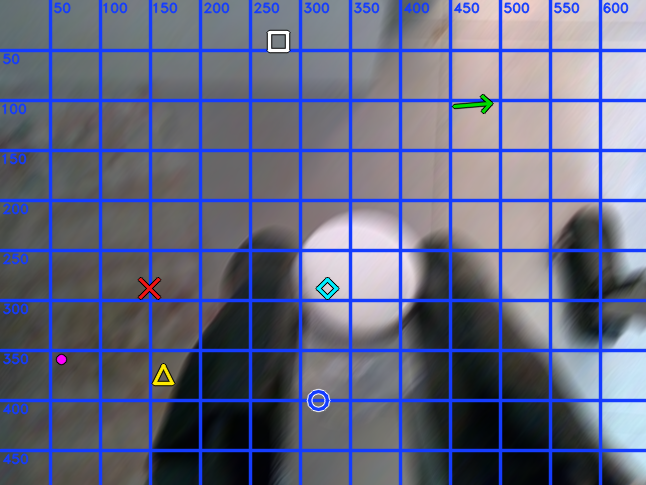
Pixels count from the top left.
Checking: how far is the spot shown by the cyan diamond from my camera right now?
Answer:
0.084m
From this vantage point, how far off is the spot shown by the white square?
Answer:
0.458m
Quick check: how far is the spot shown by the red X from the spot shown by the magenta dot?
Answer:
0.199m
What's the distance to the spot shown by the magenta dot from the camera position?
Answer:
0.683m
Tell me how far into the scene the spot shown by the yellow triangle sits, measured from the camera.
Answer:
0.677m
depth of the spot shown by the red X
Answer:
0.665m
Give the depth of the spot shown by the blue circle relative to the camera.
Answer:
0.120m
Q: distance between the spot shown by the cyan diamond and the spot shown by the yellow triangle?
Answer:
0.684m
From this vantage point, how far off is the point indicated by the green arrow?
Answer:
0.601m
